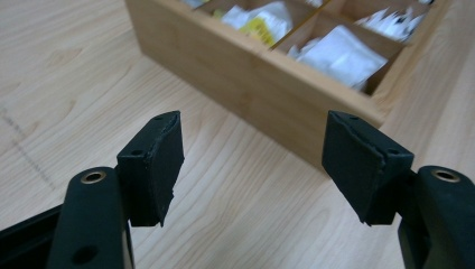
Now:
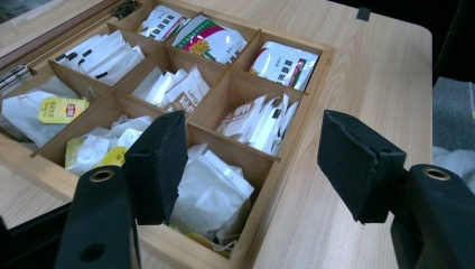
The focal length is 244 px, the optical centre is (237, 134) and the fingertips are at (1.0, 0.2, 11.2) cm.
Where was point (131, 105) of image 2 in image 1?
out of view
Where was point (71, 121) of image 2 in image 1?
out of view
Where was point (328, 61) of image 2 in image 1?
out of view
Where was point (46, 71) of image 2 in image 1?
out of view
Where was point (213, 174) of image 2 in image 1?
[350, 42]
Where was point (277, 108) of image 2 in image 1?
[400, 16]
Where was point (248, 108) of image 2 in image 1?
[365, 20]
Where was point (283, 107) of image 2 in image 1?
[407, 16]
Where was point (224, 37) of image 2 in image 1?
out of view
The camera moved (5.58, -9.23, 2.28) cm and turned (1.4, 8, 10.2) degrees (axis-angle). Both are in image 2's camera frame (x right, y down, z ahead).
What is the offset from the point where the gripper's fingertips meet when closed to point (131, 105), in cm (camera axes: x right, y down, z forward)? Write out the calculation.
In image 1: out of view, so can't triangulate
Depth ≈ 19.4 cm
Right of the camera = (x - centre x) * depth / focal length = (131 - 237) * 19.4 / 244 = -8.4 cm
Down from the camera = (y - centre y) * depth / focal length = (105 - 134) * 19.4 / 244 = -2.3 cm
Offset = (right, down, depth) - fingertips = (-8.4, -2.3, 19.4) - (1.0, 0.2, 11.2) = (-9.4, -2.5, 8.2) cm
Between the fingers? no
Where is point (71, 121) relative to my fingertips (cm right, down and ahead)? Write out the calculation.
In image 1: out of view, so can't triangulate
Depth ≈ 16.8 cm
Right of the camera ≈ -11.6 cm
Down from the camera ≈ -0.9 cm
Offset = (right, down, depth) - fingertips = (-11.6, -0.9, 16.8) - (1.0, 0.2, 11.2) = (-12.6, -1.1, 5.6) cm
Between the fingers? no
